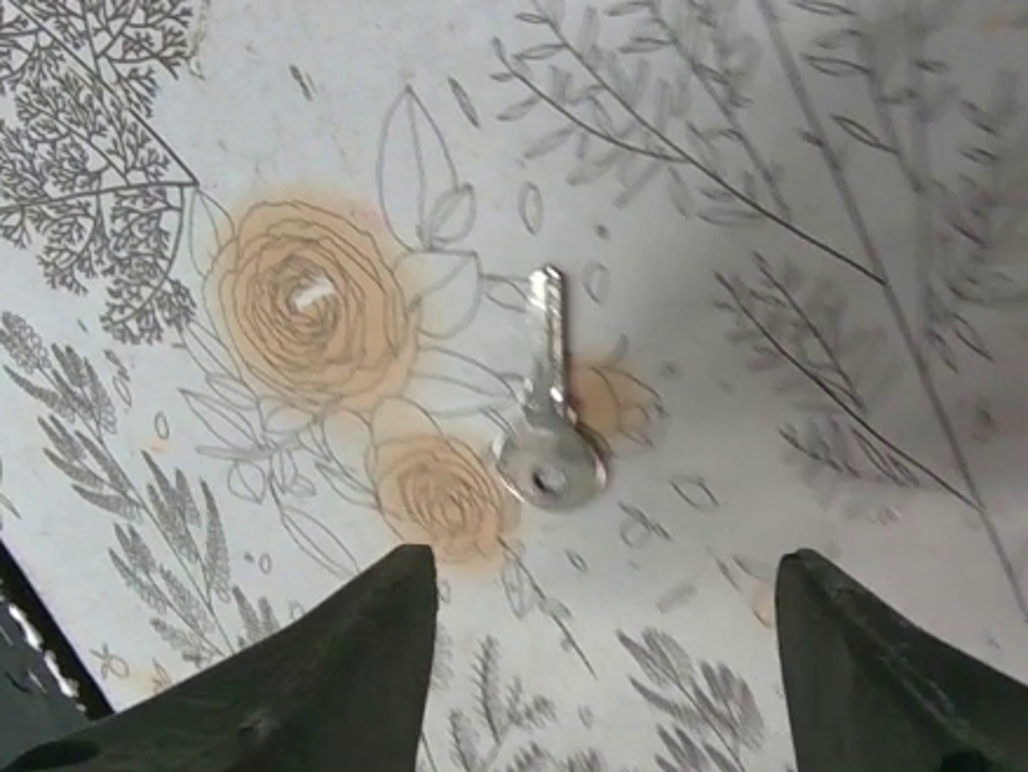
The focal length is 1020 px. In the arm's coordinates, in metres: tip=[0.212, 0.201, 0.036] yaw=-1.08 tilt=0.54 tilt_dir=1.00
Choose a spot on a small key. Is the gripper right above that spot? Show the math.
Small key: pixel (548, 456)
Spot straight below the gripper: (654, 482)
Offset right in the picture ~ -0.020 m
Offset up in the picture ~ 0.003 m
Picture right, in the arm's axes = (cos(yaw), sin(yaw)) = (cos(-1.08), sin(-1.08)) = (0.471, -0.882)
Picture up, in the arm's axes = (-sin(yaw), cos(yaw)) = (0.882, 0.471)
Move = offset right * picture right + offset up * picture up = -0.020 * (0.471, -0.882) + 0.003 * (0.882, 0.471) = (-0.007, 0.019) m
New position = tip + move = (0.212, 0.201) + (-0.007, 0.019) = (0.205, 0.220) m
Length of the move = sqrt((-0.007)**2 + 0.019**2) = 0.02025 m
Lined up (within 0.02 m)? 0.02025 >= 0.02, so no
